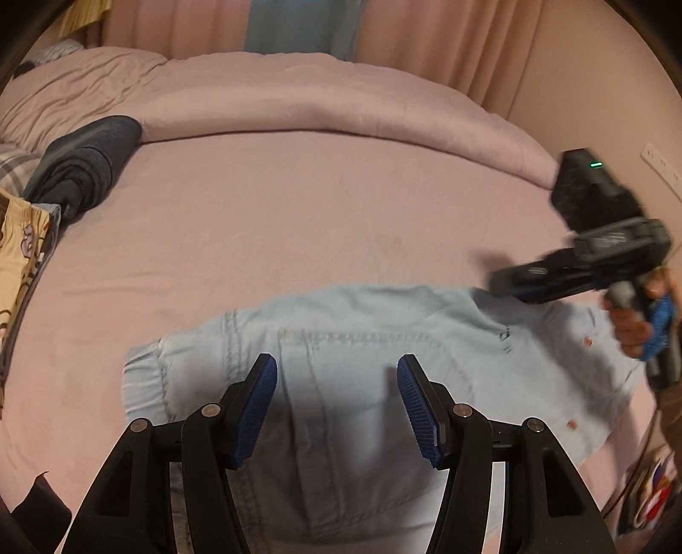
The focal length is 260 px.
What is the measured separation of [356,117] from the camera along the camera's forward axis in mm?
360

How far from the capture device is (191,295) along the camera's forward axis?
0.183 meters

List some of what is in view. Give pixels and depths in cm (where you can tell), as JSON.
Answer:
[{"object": "socket strip", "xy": [663, 168]}, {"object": "bunched pink duvet", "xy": [299, 98], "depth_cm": 32.4}, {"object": "pink bed sheet", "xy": [299, 213], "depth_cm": 26.6}, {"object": "dark grey folded garment", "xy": [85, 166]}, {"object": "yellow patterned cloth", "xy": [21, 256]}]

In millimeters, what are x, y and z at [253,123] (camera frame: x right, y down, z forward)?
(-138, -269, 340)

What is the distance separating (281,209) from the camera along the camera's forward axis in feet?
0.869

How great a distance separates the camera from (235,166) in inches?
11.96

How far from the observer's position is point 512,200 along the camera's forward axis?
41.5cm

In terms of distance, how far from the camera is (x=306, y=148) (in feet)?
1.173

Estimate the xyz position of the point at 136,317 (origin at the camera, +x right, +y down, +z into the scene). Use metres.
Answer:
(-0.161, 0.020, 0.162)

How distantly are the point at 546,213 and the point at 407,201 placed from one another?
0.392 meters

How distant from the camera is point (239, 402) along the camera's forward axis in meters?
0.081

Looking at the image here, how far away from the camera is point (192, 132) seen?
319 mm

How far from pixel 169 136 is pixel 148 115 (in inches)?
2.24

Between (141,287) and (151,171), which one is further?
(151,171)

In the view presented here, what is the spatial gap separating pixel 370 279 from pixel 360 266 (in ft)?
0.054

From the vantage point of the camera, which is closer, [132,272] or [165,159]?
[132,272]

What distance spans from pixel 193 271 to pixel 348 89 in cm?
41.8

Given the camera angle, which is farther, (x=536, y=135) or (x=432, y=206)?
(x=536, y=135)
